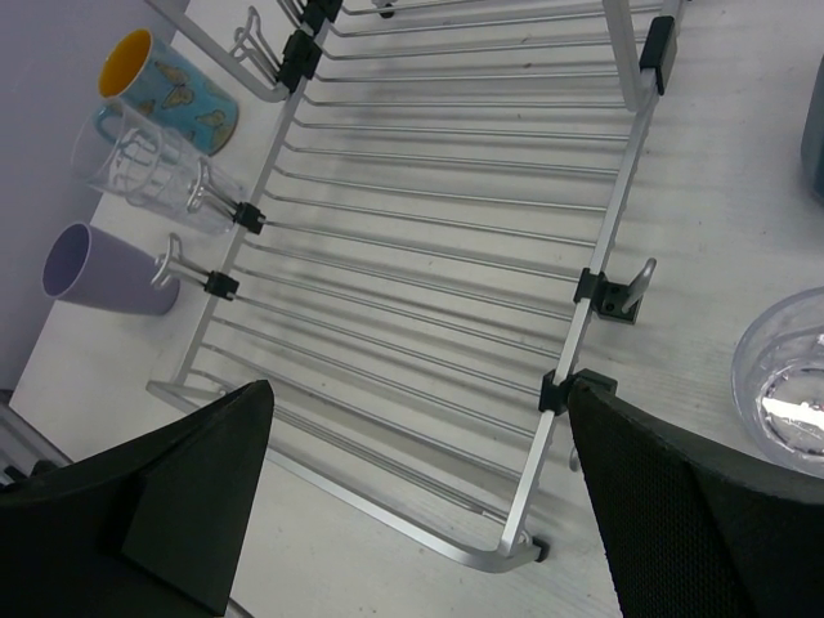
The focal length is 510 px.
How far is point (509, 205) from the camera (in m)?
0.385
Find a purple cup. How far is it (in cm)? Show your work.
Pixel: (93, 269)
Opposite edges: (99, 308), (126, 243)
Size in pixels = sqrt((126 - 99)^2 + (308 - 243)^2) = 70 px
True size ≈ 6.9 cm
Distance from the camera = focal length * true size / size in pixels = 510 * 6.9 / 70 = 50.3 cm
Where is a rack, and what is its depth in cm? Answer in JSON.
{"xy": [442, 192], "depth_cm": 41.6}
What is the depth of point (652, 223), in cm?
33.0
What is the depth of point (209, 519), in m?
0.104
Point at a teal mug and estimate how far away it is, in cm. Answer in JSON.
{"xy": [144, 71], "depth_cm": 48.5}
